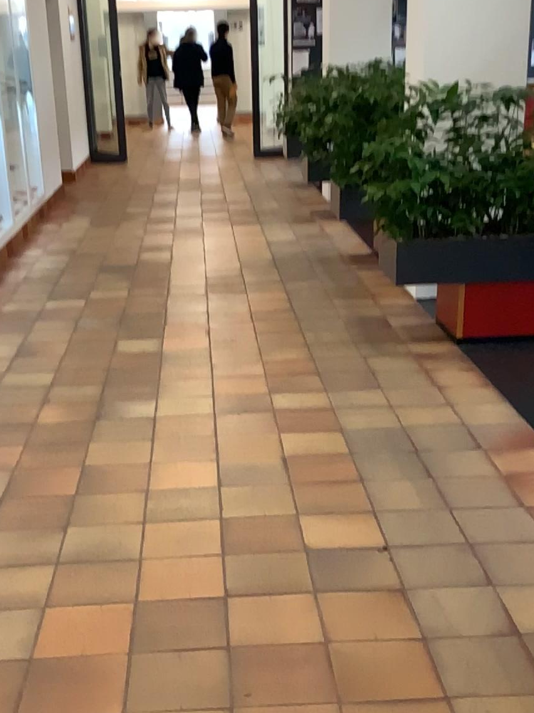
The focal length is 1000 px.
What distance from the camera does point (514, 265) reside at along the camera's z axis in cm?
494

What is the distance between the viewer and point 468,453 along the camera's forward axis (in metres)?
3.76

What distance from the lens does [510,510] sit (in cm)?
329

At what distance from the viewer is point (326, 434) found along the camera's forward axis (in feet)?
13.0

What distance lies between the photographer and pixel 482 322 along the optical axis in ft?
16.4

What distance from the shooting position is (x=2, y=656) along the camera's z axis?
2.52 meters

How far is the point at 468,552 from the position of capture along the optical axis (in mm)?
3015

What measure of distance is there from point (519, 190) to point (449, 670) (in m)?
3.02

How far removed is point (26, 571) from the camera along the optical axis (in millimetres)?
2943

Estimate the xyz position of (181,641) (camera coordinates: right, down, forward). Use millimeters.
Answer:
(-224, 747, 2576)

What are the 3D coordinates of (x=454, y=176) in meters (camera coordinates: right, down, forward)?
(0.93, -0.90, 5.03)

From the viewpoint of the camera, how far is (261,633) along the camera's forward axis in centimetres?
262

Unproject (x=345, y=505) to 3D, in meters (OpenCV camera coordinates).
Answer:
(0.26, 0.50, 3.34)
